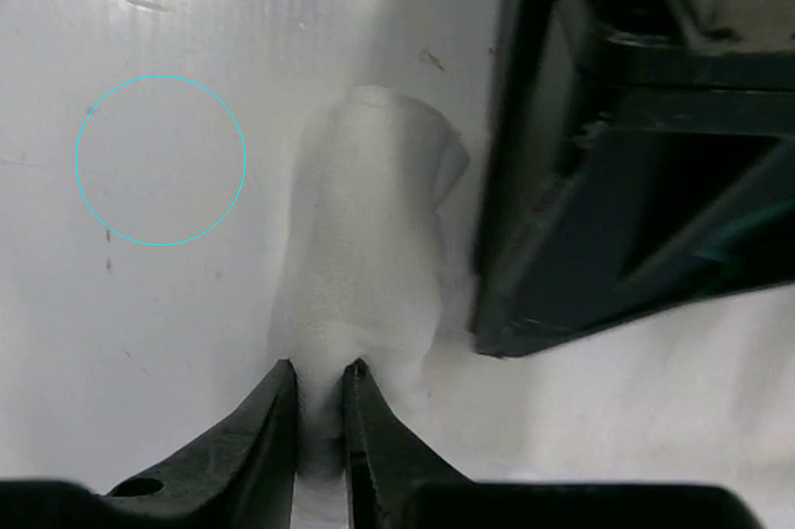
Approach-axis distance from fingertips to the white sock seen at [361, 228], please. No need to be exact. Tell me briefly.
Roughly 20 millimetres.
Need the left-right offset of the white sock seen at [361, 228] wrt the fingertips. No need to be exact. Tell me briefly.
It's 9 millimetres right.
